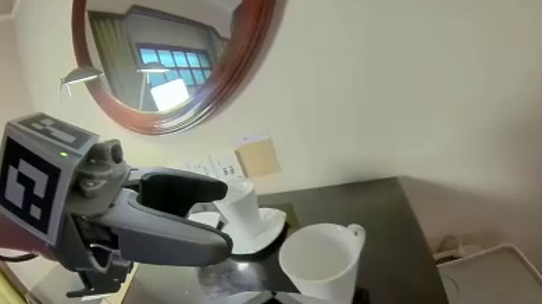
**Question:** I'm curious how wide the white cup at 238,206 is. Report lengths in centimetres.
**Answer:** roughly 6.9 cm

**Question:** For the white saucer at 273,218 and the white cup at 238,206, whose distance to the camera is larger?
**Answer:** the white saucer

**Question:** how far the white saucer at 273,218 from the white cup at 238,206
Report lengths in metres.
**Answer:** roughly 0.103 m

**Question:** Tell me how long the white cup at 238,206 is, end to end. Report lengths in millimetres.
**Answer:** roughly 110 mm

